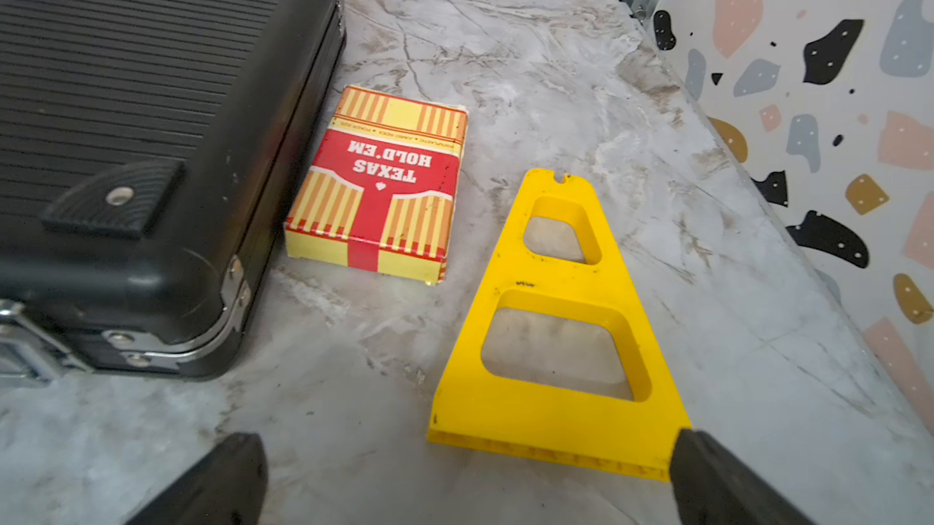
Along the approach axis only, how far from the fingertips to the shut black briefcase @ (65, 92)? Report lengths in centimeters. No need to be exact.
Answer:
Roughly 8 cm ahead of the tips.
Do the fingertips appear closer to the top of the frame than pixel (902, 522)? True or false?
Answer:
True.
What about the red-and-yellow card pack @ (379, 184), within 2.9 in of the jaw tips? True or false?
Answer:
false
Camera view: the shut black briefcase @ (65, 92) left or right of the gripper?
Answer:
Left for the shut black briefcase @ (65, 92).
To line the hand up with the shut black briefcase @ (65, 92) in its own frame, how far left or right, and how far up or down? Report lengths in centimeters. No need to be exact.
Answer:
Go 13 cm to the left and 6 cm up.
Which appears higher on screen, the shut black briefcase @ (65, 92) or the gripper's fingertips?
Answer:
In the image, the shut black briefcase @ (65, 92) appears higher than the gripper's fingertips.
